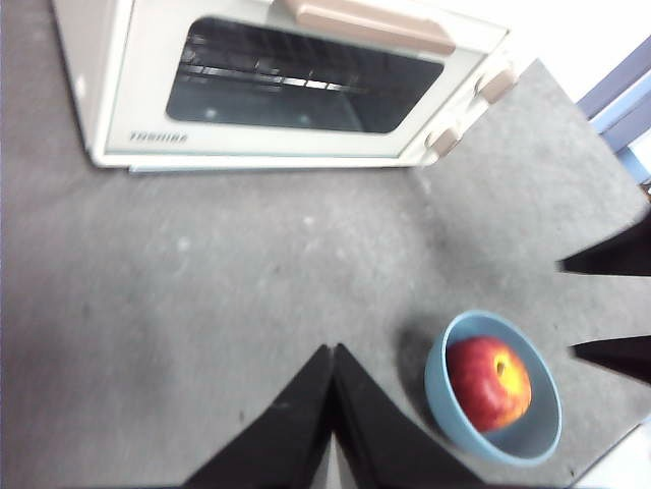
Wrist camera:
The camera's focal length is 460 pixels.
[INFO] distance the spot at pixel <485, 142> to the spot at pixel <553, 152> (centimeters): 18.4
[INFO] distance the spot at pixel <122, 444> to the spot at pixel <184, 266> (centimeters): 13.0
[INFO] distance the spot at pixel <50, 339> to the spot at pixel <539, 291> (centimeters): 51.0
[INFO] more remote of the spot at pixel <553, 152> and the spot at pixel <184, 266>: spot at pixel <553, 152>
